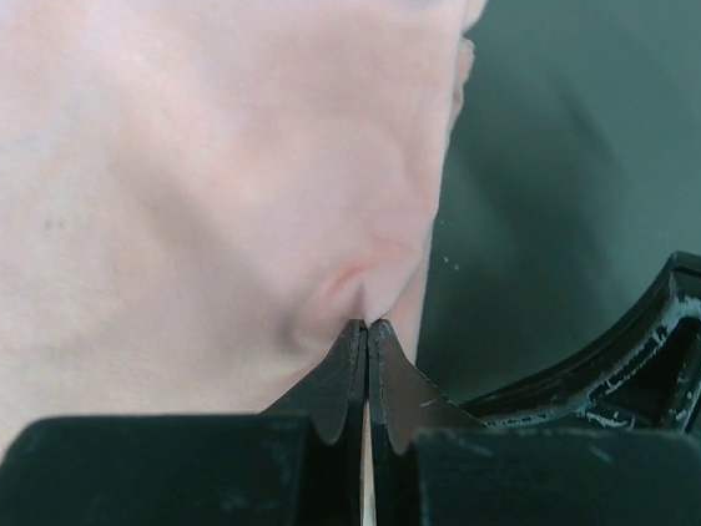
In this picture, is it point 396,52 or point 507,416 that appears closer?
point 507,416

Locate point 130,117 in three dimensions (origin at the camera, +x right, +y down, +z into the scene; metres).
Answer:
(-0.075, -0.049, 0.167)

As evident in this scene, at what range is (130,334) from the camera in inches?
6.78

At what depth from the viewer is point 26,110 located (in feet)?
0.552

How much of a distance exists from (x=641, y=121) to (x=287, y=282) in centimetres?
15.6

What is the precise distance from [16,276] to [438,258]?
152mm

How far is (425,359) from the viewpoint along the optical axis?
0.636 ft

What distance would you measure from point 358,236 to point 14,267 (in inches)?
4.75

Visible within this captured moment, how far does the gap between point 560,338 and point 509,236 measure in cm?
4.8

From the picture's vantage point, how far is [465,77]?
0.184m

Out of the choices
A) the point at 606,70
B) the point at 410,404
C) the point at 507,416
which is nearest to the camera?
the point at 410,404

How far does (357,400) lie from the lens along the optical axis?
0.087 metres

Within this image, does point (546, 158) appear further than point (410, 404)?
Yes

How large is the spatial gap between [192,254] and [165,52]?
0.226ft

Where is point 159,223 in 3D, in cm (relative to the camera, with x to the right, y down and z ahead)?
(-6.6, -1.4, 17.1)

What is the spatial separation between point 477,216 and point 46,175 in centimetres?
15.6

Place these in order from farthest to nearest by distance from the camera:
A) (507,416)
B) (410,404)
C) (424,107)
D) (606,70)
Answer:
(606,70)
(424,107)
(507,416)
(410,404)

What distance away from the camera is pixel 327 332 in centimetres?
16.6

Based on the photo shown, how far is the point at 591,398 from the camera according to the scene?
11.8cm

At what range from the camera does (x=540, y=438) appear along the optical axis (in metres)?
0.033

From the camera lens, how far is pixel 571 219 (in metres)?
0.194

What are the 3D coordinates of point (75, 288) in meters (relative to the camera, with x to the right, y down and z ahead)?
(-0.096, 0.009, 0.171)

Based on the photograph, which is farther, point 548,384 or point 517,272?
point 517,272
